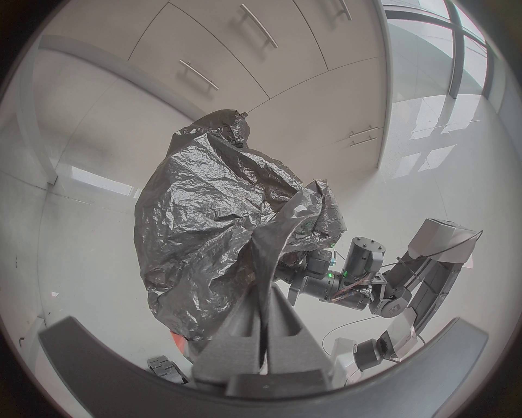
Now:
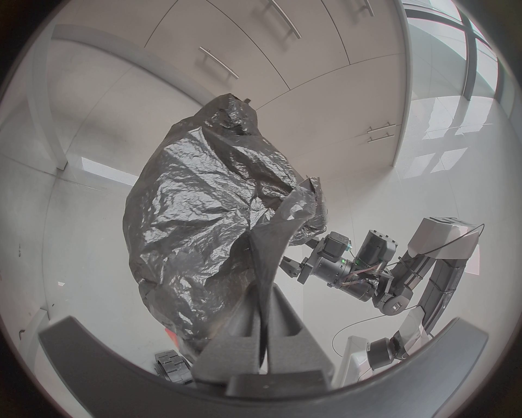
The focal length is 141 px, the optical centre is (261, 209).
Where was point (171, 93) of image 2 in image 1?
[155, 105]
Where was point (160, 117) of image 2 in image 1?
[145, 130]
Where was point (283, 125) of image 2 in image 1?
[266, 133]
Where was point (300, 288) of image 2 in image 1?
hidden
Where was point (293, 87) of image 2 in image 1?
[273, 96]
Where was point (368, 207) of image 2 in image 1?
[354, 209]
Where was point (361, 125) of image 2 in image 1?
[343, 130]
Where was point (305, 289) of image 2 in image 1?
hidden
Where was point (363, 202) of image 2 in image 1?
[349, 205]
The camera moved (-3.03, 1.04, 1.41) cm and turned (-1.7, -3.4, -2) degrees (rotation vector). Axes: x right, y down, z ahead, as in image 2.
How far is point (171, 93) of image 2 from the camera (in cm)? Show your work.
Match in image 1: (155, 105)
Lens distortion: too large to triangulate
Depth ~ 37.7 cm
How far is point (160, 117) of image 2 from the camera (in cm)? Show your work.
Match in image 1: (145, 130)
Lens distortion: too large to triangulate
Depth ~ 35.0 cm
